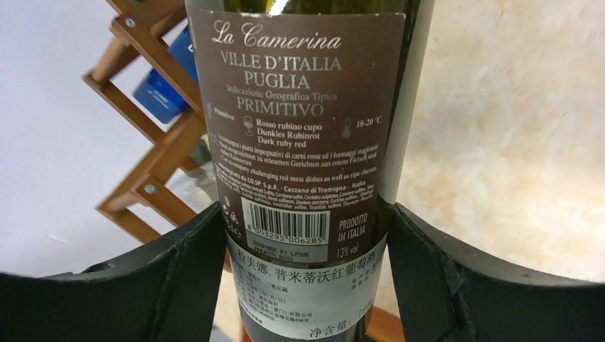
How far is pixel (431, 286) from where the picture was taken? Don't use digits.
nine centimetres
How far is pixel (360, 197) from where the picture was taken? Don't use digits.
nine centimetres
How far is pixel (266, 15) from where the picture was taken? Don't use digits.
seven centimetres
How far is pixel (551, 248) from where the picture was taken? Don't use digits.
twenty-six centimetres
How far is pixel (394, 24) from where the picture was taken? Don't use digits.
seven centimetres
